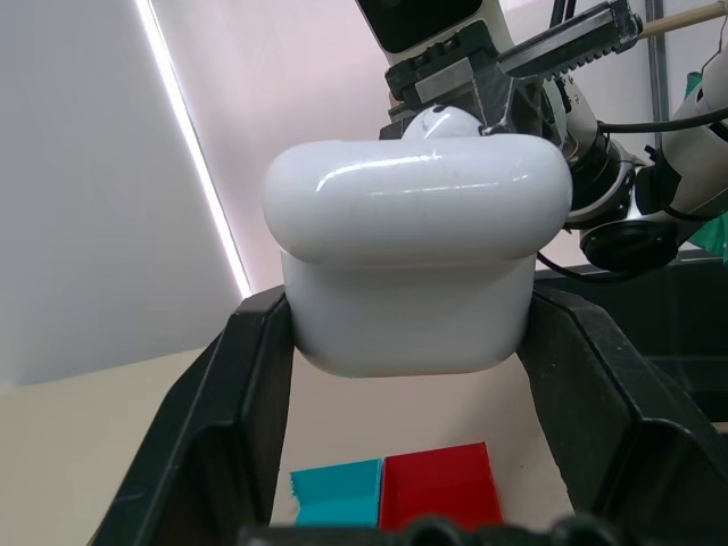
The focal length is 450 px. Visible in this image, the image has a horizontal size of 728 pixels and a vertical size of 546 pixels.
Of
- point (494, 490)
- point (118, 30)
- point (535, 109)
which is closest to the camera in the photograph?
point (535, 109)

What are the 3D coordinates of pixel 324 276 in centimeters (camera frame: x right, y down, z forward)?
(-0.7, 0.0, 8.3)

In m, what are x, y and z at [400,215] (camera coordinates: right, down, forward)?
(0.006, -0.009, 0.070)

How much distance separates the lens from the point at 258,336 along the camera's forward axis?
0.074m

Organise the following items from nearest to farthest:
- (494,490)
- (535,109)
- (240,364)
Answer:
(240,364)
(535,109)
(494,490)

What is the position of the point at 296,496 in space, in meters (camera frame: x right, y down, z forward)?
(-0.050, 0.164, 0.328)

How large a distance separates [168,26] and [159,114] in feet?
0.600

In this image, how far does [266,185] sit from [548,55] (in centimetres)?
10.2

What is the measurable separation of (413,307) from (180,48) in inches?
41.82

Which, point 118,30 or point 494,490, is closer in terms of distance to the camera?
point 494,490

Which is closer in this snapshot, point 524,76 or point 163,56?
point 524,76

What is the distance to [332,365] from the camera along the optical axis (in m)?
0.094

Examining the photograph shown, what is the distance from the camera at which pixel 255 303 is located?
0.088m

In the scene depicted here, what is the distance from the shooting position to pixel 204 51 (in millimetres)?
937

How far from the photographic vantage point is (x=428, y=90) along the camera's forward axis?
0.466ft

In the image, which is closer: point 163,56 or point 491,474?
point 491,474

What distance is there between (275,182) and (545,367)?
5.9 centimetres

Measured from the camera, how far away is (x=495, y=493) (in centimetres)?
28.9

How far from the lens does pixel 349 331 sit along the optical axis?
0.090 meters

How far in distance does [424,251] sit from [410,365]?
0.099ft

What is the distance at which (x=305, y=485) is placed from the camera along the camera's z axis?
12.82 inches

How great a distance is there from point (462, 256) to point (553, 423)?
34mm

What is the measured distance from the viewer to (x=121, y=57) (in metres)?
0.887
